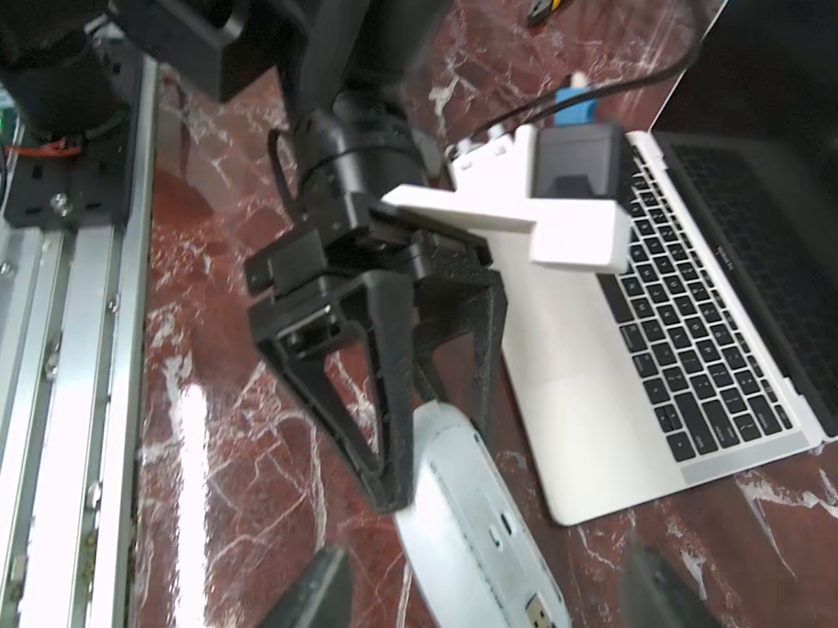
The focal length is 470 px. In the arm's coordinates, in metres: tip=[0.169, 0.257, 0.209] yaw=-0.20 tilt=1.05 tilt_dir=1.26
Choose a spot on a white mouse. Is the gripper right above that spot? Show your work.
White mouse: pixel (485, 583)
Going straight down, the gripper lands at: (441, 596)
Gap right in the image ≈ 0.015 m
Gap up in the image ≈ 0.003 m
Image right, in the arm's axes = (cos(yaw), sin(yaw)) = (cos(-0.20), sin(-0.20)) = (0.980, -0.199)
Image up, in the arm's axes = (-sin(yaw), cos(yaw)) = (0.199, 0.980)
Move = gap right × image right + gap up × image up = 0.015 × (0.980, -0.199) + 0.003 × (0.199, 0.980) = (0.015, 0.000) m
Target = tip + move = (0.169, 0.257) + (0.015, 0.000) = (0.184, 0.257) m
Distance to move = √(0.015² + 0.000²) = 0.015 m
Lined up (within 0.02 m)? 0.015 < 0.02, so yes
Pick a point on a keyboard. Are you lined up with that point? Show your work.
Keyboard: pixel (709, 391)
Going straight down, the gripper lands at: (441, 596)
Gap right in the image ≈ 0.201 m
Gap up in the image ≈ 0.131 m
Image right, in the arm's axes = (cos(yaw), sin(yaw)) = (cos(-0.20), sin(-0.20)) = (0.980, -0.199)
Image up, in the arm's axes = (-sin(yaw), cos(yaw)) = (0.199, 0.980)
Move = gap right × image right + gap up × image up = 0.201 × (0.980, -0.199) + 0.131 × (0.199, 0.980) = (0.223, 0.088) m
Target = tip + move = (0.169, 0.257) + (0.223, 0.088) = (0.392, 0.345) m
Distance to move = √(0.223² + 0.088²) = 0.240 m
Lined up (within 0.02 m)? 0.240 ≥ 0.02, so no
